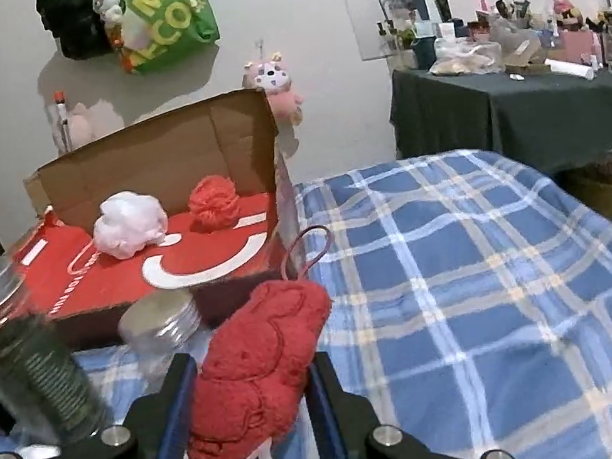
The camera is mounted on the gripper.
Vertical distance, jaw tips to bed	7.8 cm.
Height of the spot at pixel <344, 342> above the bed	0.0 cm.
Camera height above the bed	17.2 cm.
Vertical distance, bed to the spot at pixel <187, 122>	11.8 cm.
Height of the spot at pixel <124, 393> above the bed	0.0 cm.
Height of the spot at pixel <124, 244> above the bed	2.5 cm.
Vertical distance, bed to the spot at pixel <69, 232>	3.1 cm.
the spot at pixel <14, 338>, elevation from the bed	9.2 cm.
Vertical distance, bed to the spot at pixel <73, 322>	3.3 cm.
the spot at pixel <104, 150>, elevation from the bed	12.2 cm.
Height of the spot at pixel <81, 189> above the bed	8.2 cm.
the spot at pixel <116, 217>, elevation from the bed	5.6 cm.
